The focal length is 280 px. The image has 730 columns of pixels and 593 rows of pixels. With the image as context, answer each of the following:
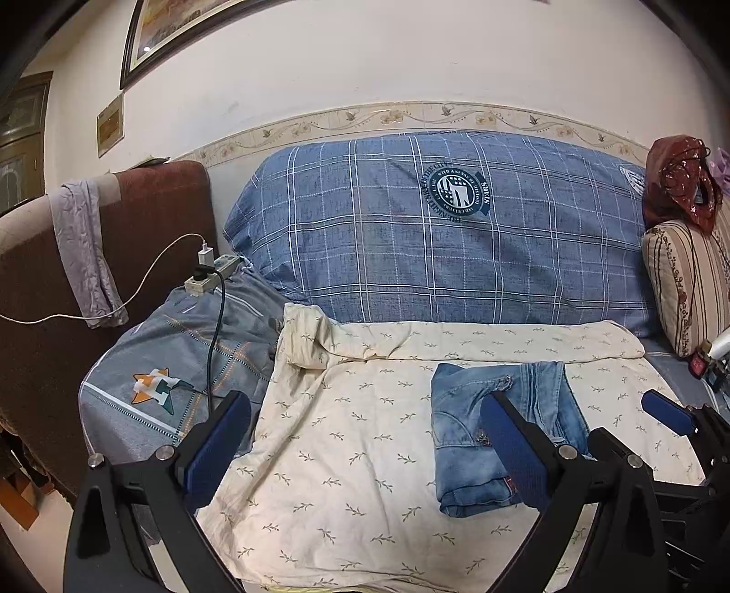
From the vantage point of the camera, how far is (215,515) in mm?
241

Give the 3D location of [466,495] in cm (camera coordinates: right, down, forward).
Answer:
(11.1, 19.7, 24.2)

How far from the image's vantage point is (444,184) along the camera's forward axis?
558 millimetres

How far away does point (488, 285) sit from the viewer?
1.867ft

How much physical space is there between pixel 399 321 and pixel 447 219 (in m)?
0.252

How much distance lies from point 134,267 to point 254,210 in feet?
1.266

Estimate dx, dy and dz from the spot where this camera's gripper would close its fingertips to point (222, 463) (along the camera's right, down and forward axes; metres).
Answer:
(-0.049, 0.017, -0.053)

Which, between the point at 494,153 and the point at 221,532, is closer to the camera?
the point at 221,532

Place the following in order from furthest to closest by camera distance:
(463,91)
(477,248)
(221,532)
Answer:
(463,91) > (477,248) > (221,532)

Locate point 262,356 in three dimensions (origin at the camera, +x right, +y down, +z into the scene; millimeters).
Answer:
(-181, 78, 473)

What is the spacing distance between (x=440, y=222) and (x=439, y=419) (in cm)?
41.3

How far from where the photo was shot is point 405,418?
401mm

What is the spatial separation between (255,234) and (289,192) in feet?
0.455

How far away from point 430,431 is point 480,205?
1.557 ft

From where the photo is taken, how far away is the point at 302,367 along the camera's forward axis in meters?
0.504

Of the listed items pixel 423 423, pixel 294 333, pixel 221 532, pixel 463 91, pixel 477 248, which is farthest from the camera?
pixel 463 91

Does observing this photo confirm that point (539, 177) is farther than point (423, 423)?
Yes

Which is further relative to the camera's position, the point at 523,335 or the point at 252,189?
the point at 252,189

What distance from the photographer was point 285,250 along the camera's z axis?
627 millimetres

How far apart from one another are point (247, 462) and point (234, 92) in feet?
3.803

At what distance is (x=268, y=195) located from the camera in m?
0.636

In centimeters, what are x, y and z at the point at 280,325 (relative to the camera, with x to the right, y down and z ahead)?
(-17.1, 2.4, 56.1)

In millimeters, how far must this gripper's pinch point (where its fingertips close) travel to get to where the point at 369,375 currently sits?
379

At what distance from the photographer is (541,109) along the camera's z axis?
60.3 cm

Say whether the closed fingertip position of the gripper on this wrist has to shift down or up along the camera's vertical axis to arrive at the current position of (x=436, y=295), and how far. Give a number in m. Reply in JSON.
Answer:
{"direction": "up", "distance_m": 0.074}

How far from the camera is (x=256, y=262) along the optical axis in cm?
66.3

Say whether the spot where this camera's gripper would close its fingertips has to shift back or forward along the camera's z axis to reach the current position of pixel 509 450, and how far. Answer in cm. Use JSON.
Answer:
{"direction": "back", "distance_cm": 4.9}
